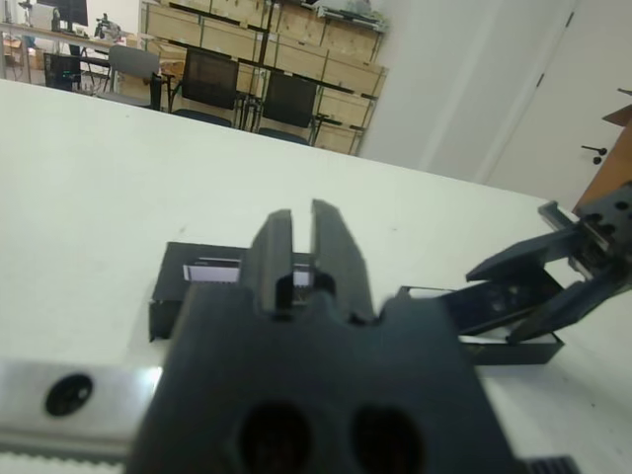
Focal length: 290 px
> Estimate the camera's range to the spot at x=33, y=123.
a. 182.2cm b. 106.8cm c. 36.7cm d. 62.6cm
c. 36.7cm
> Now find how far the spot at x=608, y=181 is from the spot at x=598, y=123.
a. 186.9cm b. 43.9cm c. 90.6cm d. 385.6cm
b. 43.9cm
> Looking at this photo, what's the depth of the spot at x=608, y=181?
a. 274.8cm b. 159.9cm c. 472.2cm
b. 159.9cm
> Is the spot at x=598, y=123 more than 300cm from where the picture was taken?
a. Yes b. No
b. No
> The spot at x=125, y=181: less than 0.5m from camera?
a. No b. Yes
b. Yes
